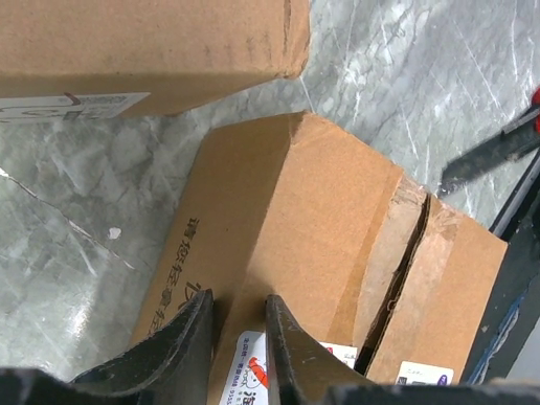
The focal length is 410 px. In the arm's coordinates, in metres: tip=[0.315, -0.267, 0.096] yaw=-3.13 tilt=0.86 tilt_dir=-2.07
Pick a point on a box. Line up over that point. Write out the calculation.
Box: pixel (12, 62)
Where the gripper would land: (239, 302)
Error right in the picture ≈ -0.067 m
Error up in the picture ≈ 0.068 m
Picture right, in the arm's axes = (cos(yaw), sin(yaw)) = (cos(-3.13), sin(-3.13)) = (-1.000, -0.012)
Picture up, in the arm's axes = (-sin(yaw), cos(yaw)) = (0.012, -1.000)
Move = error right × picture right + error up × picture up = -0.067 × (-1.000, -0.012) + 0.068 × (0.012, -1.000) = (0.068, -0.067) m
New position = tip + move = (0.315, -0.267) + (0.068, -0.067) = (0.383, -0.334) m
Distance to move = √(0.068² + (-0.067)²) = 0.095 m
Lined up before the move (within 0.02 m)? 0.095 ≥ 0.02, so no
